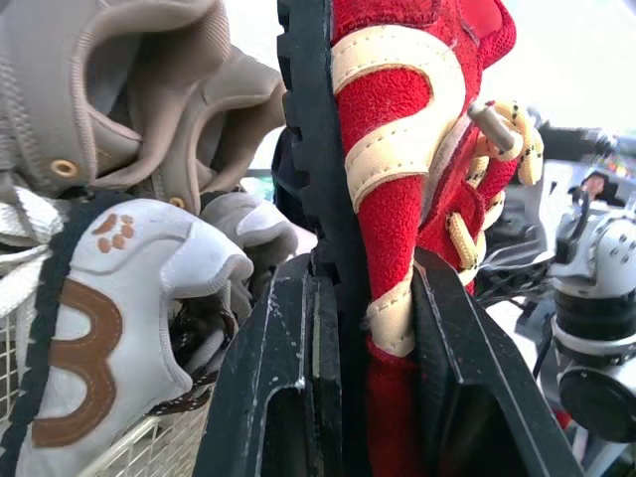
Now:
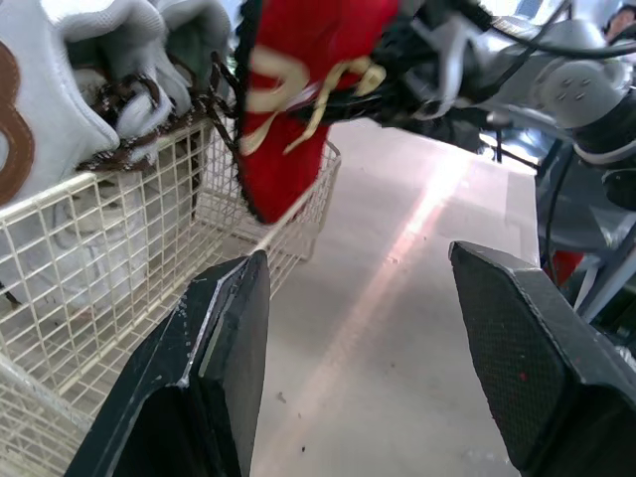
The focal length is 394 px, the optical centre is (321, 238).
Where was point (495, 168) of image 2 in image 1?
hidden
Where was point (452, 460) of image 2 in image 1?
out of view
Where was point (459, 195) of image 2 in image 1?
hidden
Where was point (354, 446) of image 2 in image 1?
out of view
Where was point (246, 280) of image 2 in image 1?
on the gripper
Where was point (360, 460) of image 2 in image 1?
out of view
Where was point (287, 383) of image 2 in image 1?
out of view
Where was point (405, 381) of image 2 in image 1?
out of view
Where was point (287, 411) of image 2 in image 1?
out of view
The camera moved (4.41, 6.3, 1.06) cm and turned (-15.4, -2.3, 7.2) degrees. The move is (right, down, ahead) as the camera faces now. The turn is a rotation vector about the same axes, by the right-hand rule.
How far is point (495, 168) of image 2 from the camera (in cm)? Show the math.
In image 1: hidden, so can't triangulate
Depth ~ 63.5 cm
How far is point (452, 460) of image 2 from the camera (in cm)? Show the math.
In image 1: out of view, so can't triangulate
Depth ~ 23.4 cm
